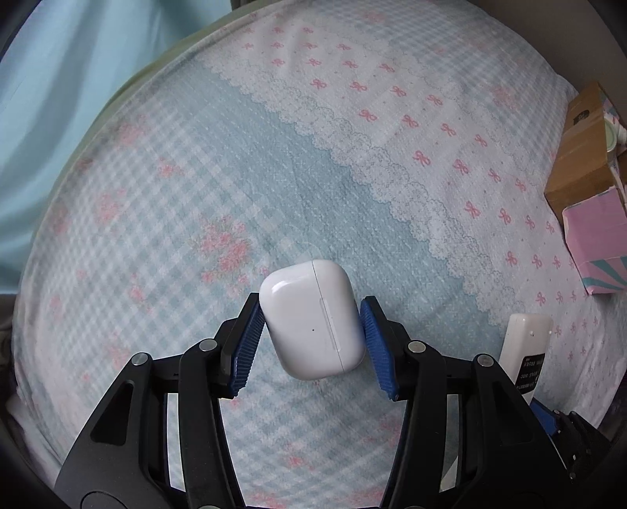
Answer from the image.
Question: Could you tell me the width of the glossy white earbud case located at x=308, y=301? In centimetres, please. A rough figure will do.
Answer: approx. 4 centimetres

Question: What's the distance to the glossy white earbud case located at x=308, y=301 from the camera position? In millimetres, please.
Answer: approx. 96 millimetres

